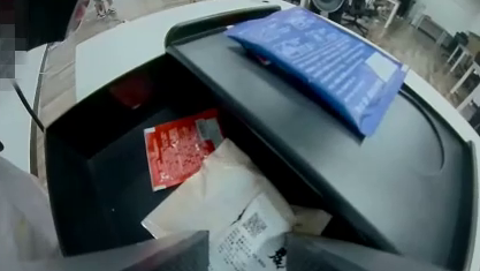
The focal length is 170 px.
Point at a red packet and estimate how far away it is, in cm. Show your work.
Pixel: (176, 145)
Edge pixels: (147, 160), (221, 138)
Span in the image = sqrt((221 - 147)**2 + (160 - 138)**2) = 77 px
Real span ~ 6.5 cm
Depth = focal length * real span / span in the image = 170 * 6.5 / 77 = 14.4 cm
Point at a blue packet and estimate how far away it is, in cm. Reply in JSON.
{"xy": [348, 72], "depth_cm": 9.7}
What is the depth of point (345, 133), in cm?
8.5
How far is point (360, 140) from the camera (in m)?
0.08
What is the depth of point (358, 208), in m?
0.07
